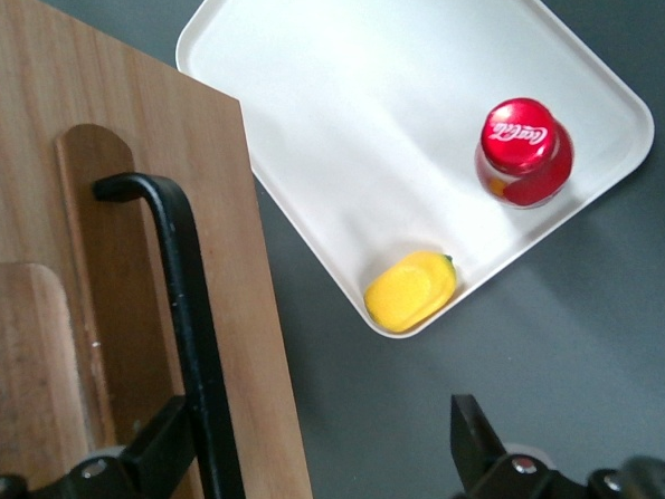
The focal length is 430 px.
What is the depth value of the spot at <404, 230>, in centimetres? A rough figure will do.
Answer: 38 cm
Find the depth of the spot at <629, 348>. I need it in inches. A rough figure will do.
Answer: 12 in
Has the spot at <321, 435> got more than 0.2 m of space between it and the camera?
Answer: yes
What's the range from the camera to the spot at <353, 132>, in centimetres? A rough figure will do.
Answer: 39 cm
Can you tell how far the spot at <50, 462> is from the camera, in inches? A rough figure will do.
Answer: 5 in
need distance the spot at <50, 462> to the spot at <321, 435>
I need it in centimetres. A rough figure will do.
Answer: 34 cm
